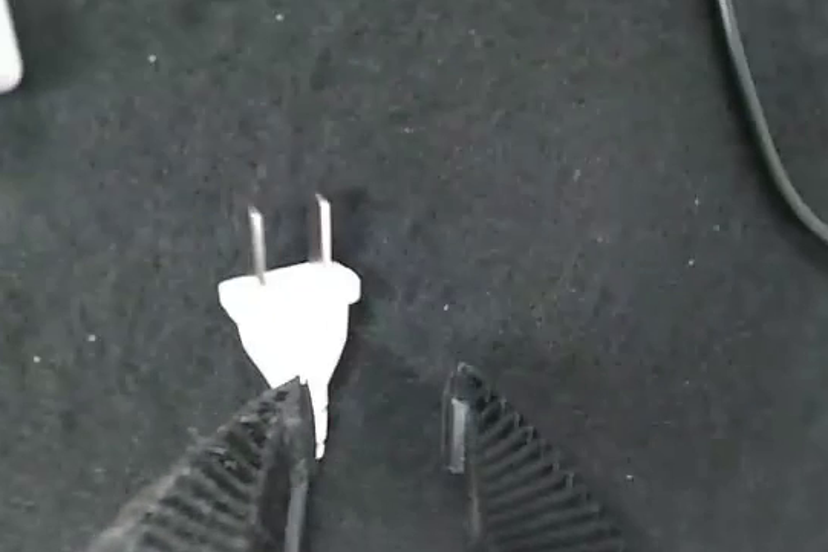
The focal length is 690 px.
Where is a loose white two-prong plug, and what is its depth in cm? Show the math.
Pixel: (290, 315)
Endpoints: (243, 349), (350, 306)
Span in pixels = √((350 − 243)² + (349 − 306)²) = 115 px
Actual span ≈ 2.2 cm
Depth = focal length × actual span / span in pixels = 690 × 2.2 / 115 = 13.2 cm
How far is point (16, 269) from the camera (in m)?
0.13
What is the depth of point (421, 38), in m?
0.13
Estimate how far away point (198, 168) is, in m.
0.13
